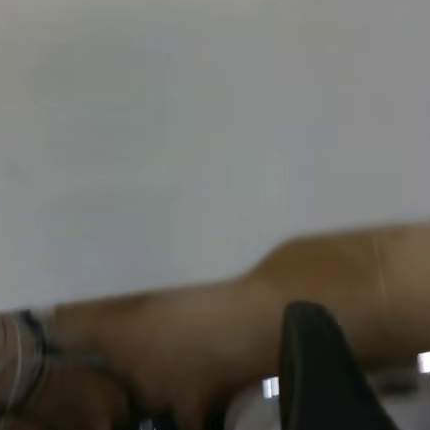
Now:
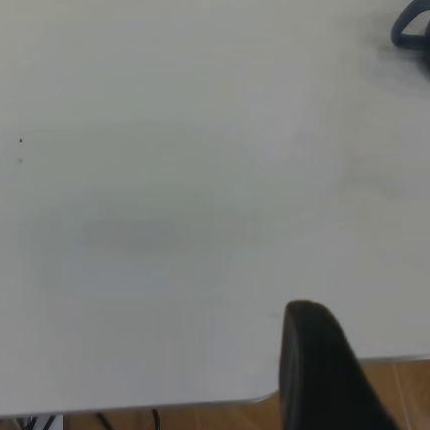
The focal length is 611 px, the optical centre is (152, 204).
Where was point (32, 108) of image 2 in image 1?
out of view
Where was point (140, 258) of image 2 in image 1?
[111, 152]
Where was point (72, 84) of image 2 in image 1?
out of view
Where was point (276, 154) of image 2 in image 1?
[249, 25]
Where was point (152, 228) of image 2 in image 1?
[121, 118]
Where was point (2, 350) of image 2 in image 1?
out of view
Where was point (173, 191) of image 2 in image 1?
[141, 75]
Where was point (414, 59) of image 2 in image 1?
out of view
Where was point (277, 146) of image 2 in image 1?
[250, 15]
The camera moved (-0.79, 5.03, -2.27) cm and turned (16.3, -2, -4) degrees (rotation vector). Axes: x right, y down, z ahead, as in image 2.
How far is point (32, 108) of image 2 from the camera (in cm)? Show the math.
Same point in image 1: out of view, so can't triangulate
Depth ≈ 56.9 cm
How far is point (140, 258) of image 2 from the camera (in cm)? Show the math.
Same point in image 1: (111, 152)
Lens distortion: small
With the camera's turn undone = (111, 152) rotated by (-16.3, 2, 4) degrees = (130, 325)
Disparity in y = 325 - 258 = 67 px
Pixels from centre = 325 - 204 = 121 px
Depth = (focal length * move down - pixels from centre * move ahead) / disparity = (611 * 5.03 - 121 * (-2.27)) / 67 = (3073.33 - (-274.67)) / 67 = 3348 / 67 = 50.0 cm
